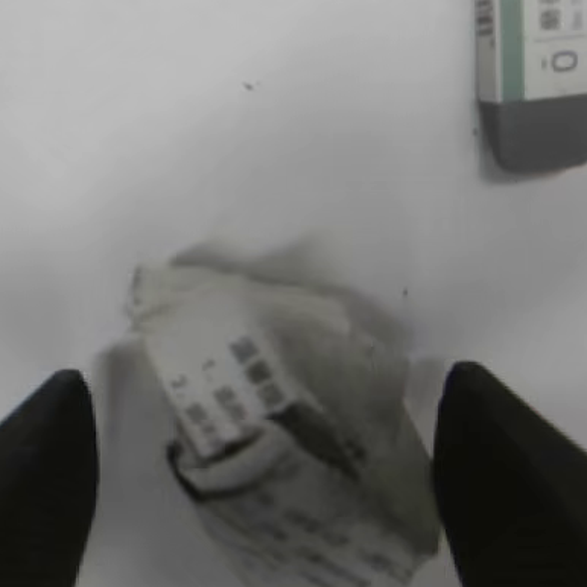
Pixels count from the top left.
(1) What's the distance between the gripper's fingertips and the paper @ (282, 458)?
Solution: 1.4 centimeters
